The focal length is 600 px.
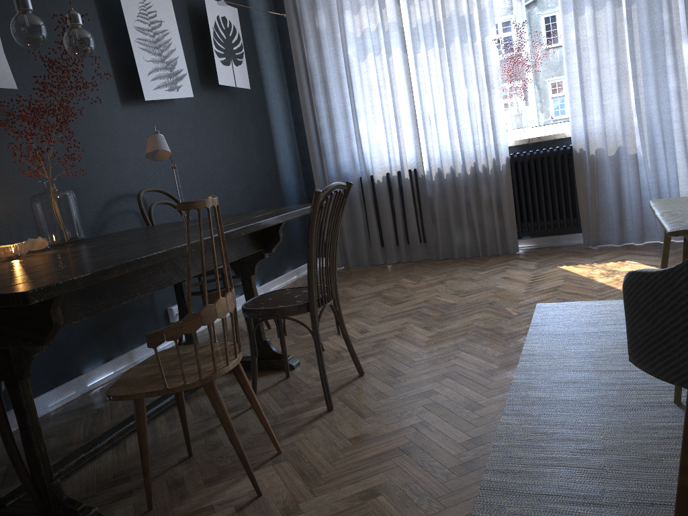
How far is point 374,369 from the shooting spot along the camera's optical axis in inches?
101

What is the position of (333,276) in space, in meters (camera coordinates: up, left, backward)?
(-0.04, 0.04, -2.36)

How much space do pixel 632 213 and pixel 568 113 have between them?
94 cm

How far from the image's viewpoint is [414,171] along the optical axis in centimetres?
470

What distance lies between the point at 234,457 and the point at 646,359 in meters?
1.30

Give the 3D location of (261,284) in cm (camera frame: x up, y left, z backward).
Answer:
(-13, 62, -450)

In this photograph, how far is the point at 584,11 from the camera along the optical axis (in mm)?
3970

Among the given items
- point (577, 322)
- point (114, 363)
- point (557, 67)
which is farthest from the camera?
point (557, 67)

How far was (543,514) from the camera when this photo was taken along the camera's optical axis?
140 cm

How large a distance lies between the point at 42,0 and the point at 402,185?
9.09 ft

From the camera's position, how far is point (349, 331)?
3.18 m

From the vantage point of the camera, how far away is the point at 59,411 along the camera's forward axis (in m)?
2.67

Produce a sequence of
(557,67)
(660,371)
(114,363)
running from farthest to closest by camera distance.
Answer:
(557,67) > (114,363) > (660,371)

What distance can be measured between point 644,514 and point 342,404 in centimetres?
113

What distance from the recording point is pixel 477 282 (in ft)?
12.5

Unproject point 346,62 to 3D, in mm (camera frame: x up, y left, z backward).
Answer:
(1613, -18, -4679)

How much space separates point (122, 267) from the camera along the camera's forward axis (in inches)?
60.3

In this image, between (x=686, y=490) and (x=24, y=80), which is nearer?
(x=686, y=490)

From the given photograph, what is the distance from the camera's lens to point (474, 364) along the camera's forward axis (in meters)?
2.42

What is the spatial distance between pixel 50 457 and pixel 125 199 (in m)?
1.54

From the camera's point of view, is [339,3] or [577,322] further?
[339,3]

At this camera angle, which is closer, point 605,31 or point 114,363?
point 114,363

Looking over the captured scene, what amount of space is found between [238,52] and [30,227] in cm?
216
